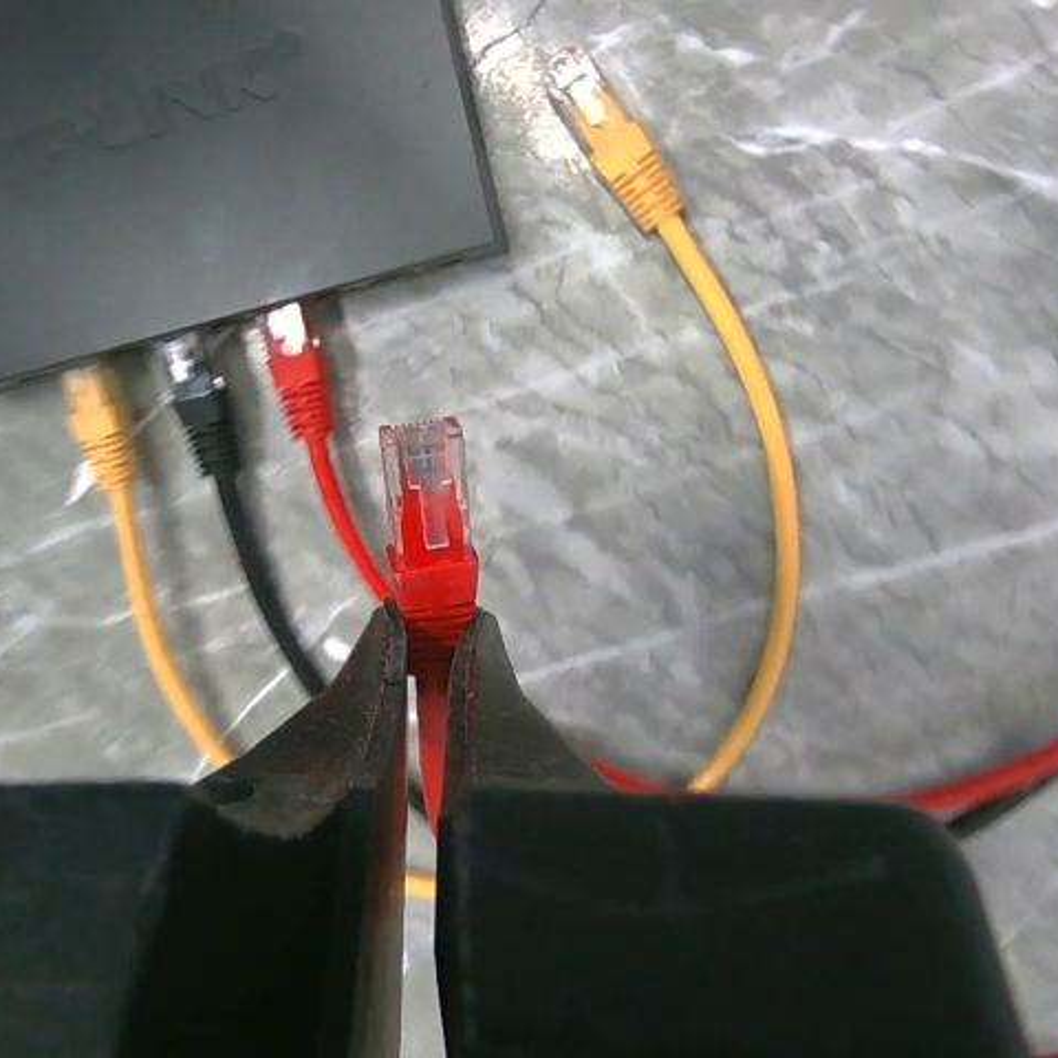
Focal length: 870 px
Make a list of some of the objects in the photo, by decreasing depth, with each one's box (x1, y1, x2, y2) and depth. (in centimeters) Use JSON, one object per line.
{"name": "yellow ethernet cable", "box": [62, 364, 236, 767], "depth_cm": 22.7}
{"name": "black ethernet cable", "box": [156, 333, 425, 816], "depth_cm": 22.3}
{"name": "yellow ethernet cable", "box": [549, 48, 802, 791], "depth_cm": 19.8}

